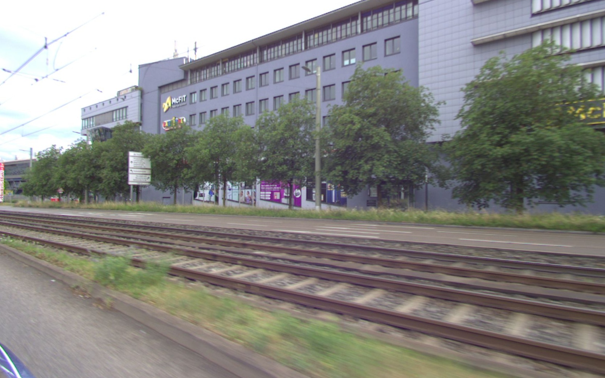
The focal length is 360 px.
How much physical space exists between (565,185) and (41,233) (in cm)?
2428

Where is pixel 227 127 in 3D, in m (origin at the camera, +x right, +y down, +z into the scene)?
(-7.49, -5.97, 35.79)

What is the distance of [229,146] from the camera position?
116ft

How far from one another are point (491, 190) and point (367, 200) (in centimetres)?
1996

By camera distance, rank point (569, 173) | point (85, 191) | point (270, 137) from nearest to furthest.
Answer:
point (569, 173), point (270, 137), point (85, 191)

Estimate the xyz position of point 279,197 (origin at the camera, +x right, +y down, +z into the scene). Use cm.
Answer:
(-304, 107, 4709)

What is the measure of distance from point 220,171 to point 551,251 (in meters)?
29.4

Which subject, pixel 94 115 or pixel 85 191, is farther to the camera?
pixel 94 115

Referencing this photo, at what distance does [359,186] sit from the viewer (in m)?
25.3

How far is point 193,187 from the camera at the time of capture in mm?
40312

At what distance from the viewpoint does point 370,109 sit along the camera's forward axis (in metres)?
23.9

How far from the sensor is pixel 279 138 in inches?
1122

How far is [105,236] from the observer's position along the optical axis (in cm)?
1332

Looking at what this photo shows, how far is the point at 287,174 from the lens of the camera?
96.4 ft

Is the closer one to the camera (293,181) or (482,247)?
(482,247)

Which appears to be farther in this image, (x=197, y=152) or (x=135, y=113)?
(x=135, y=113)

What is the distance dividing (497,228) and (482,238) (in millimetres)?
5185

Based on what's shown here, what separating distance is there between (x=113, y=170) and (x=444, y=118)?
38.3 metres

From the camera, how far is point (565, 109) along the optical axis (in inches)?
783

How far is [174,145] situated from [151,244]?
30.8m

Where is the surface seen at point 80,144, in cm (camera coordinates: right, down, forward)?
(-3609, -708, 5802)

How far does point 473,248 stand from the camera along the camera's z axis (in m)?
8.84

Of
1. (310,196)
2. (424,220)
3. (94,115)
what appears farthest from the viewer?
(94,115)
